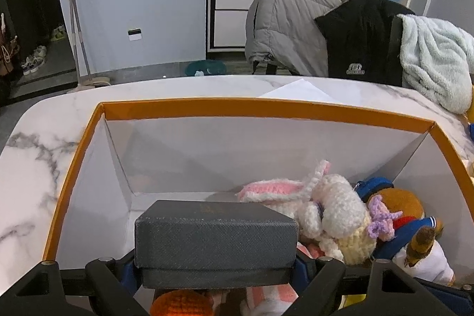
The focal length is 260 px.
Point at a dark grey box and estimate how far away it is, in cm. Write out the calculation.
Location: (216, 235)
Endpoints: (134, 244), (296, 247)
Apparent size = sqrt((296 - 134)^2 + (247 - 244)^2) = 162 px
Real size: about 7.0 cm
Distance = focal length * real size / apparent size = 260 * 7.0 / 162 = 11.2 cm
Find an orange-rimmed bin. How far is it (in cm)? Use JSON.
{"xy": [252, 105], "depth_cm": 16.2}
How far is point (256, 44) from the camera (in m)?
0.672
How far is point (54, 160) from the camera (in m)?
0.266
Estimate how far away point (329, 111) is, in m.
0.166
